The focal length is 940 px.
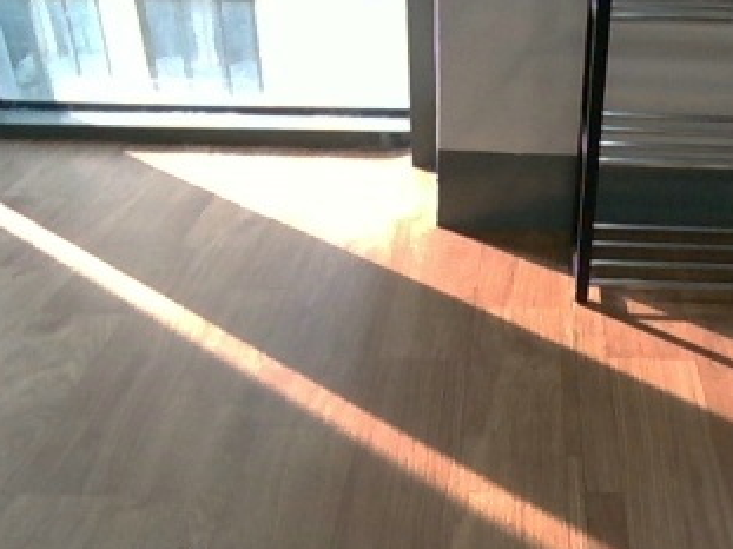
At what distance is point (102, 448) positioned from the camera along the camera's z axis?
952 millimetres

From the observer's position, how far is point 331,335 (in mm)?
1115

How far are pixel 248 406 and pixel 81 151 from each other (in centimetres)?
94.4

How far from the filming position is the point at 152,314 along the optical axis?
1.200m

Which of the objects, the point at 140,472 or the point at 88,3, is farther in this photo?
the point at 88,3

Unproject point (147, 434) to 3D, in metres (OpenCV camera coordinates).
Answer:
(-0.216, 0.161, 0.966)

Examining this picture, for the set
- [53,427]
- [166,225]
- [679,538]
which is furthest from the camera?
[166,225]

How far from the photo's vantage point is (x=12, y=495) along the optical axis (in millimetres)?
896

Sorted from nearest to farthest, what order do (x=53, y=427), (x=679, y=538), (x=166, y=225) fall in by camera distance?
(x=679, y=538) < (x=53, y=427) < (x=166, y=225)

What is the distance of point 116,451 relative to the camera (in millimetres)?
945

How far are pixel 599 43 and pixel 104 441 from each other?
0.688 metres

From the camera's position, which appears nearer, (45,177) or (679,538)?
(679,538)

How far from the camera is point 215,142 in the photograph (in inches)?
67.82

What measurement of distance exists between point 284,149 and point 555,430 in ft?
3.059

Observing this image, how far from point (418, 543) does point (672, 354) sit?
0.406 meters

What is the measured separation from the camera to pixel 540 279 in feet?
3.984

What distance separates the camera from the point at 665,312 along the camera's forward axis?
1.110 metres

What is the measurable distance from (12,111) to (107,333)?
33.47 inches

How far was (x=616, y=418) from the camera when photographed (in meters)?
0.919

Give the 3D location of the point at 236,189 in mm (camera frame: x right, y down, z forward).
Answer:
(-198, -129, 1562)

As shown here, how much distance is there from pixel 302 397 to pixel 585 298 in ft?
1.266

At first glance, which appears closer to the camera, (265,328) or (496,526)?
(496,526)

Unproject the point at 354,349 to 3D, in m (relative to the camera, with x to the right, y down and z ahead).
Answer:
(-0.012, 0.087, 1.082)
